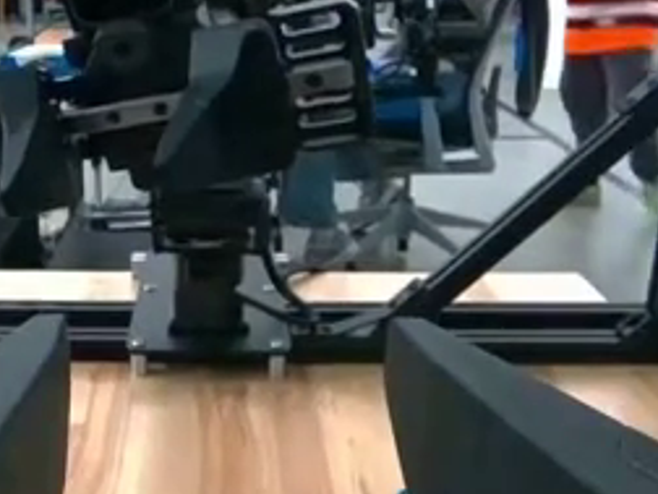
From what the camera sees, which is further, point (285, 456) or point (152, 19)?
point (285, 456)

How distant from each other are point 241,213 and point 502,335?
0.233 metres

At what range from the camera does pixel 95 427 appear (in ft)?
1.868

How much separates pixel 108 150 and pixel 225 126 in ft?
0.206

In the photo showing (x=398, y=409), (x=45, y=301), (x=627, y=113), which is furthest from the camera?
(x=45, y=301)

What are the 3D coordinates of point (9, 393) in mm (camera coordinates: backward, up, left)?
(-77, -14, 30)

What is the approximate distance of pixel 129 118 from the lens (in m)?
0.350

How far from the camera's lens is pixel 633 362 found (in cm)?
70.4

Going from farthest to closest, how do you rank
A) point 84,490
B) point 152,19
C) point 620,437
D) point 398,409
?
point 84,490
point 152,19
point 398,409
point 620,437

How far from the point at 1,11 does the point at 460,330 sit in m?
5.026

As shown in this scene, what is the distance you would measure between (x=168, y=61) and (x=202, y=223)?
0.951 feet

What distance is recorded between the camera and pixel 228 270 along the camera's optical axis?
25.61 inches

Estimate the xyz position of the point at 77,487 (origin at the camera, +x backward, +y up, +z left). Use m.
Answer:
(-0.508, -0.149, 0.155)

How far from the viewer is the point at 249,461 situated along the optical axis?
0.550 m

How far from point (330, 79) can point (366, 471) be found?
11.52 inches

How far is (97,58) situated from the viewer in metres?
0.335

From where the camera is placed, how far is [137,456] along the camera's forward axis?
54.2 cm

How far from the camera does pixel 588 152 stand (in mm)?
643

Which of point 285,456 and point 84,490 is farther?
point 285,456

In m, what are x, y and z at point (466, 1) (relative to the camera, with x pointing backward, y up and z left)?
(-1.835, 0.517, -0.279)

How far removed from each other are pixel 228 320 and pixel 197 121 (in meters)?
0.368

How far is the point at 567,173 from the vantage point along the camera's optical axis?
646mm

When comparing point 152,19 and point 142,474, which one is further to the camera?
point 142,474
